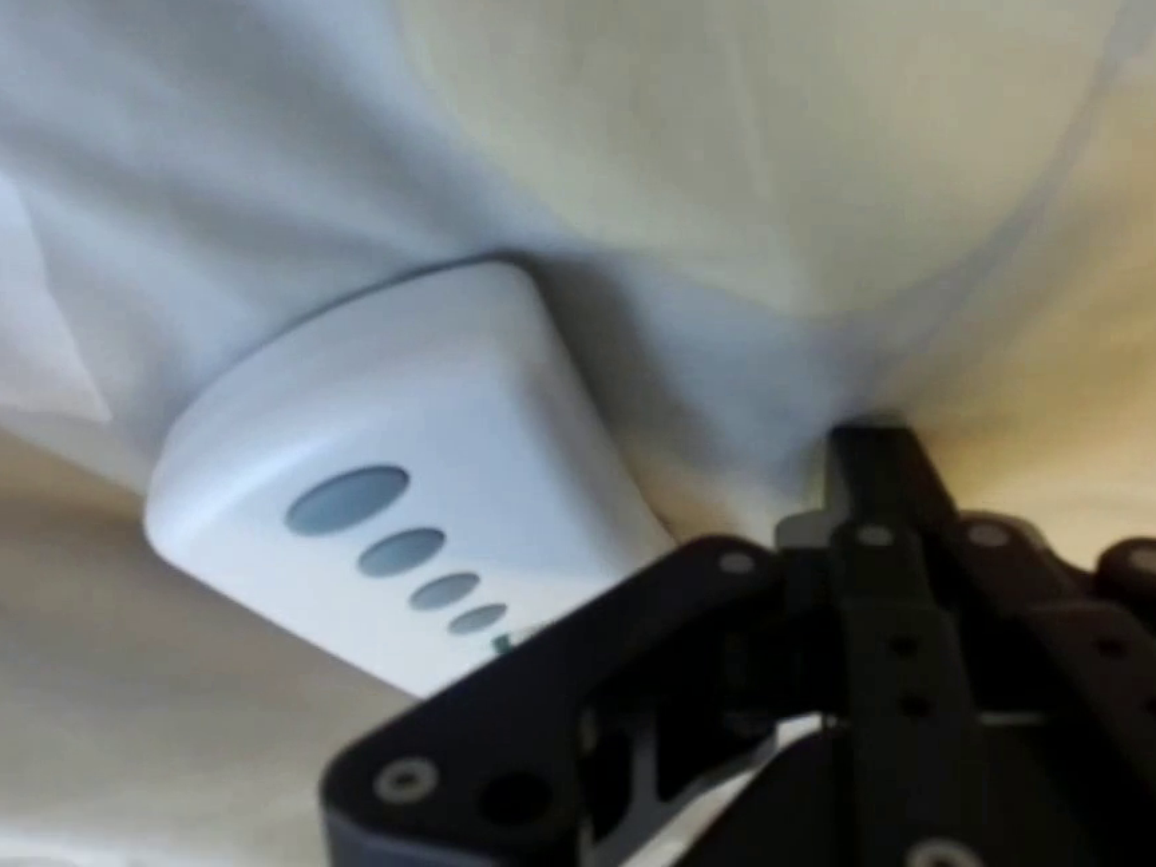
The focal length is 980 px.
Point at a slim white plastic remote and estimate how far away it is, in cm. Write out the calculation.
Pixel: (394, 497)
Edge pixels: (225, 594), (578, 381)
Size in the image = sqrt((578 - 225)**2 + (594 - 381)**2) = 412 px
Actual size ~ 5.6 cm
Depth = focal length * actual size / size in the image = 980 * 5.6 / 412 = 13.3 cm
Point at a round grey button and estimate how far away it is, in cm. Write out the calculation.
Pixel: (340, 503)
Edge pixels: (286, 524), (407, 476)
Size in the image = sqrt((407 - 286)**2 + (524 - 476)**2) = 130 px
Actual size ~ 1.7 cm
Depth = focal length * actual size / size in the image = 980 * 1.7 / 130 = 12.8 cm
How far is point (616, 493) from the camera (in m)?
0.144
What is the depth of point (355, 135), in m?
0.112
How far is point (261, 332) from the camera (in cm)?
13.1
